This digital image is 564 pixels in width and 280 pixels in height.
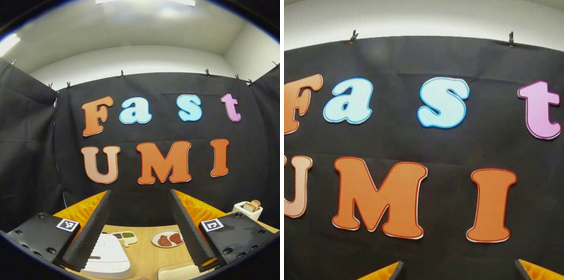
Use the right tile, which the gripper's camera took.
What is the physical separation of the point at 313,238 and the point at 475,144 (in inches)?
30.78

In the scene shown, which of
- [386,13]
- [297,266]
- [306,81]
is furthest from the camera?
[386,13]

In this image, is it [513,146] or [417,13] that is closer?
[513,146]

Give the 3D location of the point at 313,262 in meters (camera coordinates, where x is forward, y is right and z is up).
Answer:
(0.748, -0.500, -0.560)

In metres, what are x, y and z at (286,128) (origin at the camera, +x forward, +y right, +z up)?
(0.917, -0.644, 0.078)

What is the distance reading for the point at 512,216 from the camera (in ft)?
2.35

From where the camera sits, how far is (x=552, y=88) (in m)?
0.86

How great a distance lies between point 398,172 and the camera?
2.618 feet

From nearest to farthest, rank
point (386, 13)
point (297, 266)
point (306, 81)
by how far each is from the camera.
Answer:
point (297, 266)
point (306, 81)
point (386, 13)

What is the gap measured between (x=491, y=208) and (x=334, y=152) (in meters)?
0.64

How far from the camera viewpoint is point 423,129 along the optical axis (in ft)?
2.75

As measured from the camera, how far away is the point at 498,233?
2.303ft

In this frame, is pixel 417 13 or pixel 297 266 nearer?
pixel 297 266

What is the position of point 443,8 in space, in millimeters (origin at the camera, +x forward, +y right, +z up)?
(1397, 96, 1102)

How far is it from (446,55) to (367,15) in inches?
35.10

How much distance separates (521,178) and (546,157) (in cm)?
14.2

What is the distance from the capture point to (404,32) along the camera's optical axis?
51.97 inches

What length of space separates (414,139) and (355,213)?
15.07 inches

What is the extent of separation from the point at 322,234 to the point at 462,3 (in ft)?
6.07

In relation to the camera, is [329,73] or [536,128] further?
[329,73]

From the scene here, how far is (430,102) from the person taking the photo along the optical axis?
0.86 meters

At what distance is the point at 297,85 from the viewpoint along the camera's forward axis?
0.98m

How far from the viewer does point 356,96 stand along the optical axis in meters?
0.91
